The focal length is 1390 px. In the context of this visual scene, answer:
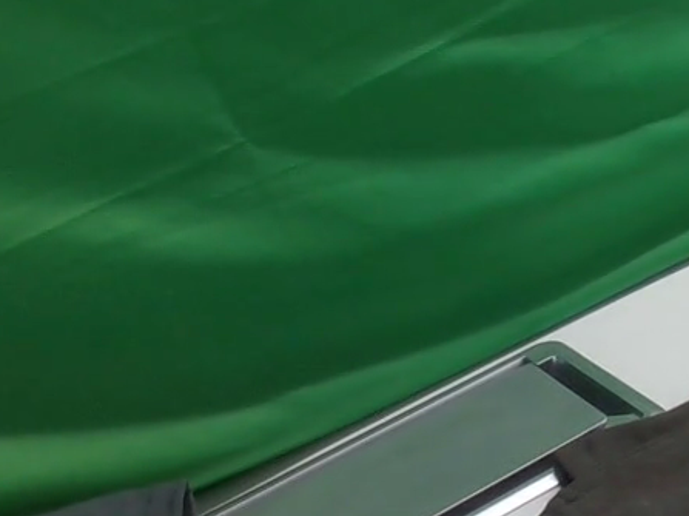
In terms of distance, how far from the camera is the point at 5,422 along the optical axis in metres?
0.663

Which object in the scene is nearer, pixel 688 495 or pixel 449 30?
pixel 688 495

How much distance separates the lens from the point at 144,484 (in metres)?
0.684

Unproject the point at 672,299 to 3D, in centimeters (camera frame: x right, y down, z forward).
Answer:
(17.6, 2.4, 73.9)

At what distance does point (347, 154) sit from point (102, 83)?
0.120m

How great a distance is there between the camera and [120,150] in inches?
25.57

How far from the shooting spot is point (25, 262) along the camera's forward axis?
0.646 m

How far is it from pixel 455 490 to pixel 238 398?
4.82 inches

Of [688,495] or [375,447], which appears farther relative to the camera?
[375,447]

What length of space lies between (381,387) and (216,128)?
6.27 inches

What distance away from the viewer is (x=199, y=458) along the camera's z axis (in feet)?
2.276

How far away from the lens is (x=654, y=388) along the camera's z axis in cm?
66.8

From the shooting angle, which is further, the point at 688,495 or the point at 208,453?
the point at 208,453

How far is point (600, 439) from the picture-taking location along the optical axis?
0.629 meters

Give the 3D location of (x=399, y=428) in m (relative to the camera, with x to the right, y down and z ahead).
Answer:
(0.028, 0.085, 0.706)

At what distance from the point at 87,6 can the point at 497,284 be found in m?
0.249

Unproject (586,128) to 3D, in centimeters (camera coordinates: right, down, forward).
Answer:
(12.8, -6.9, 73.3)

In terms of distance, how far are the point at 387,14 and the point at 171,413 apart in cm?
21.6

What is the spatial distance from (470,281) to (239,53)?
170 millimetres

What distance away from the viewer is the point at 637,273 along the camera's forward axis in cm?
75.9

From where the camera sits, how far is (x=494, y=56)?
2.307 feet
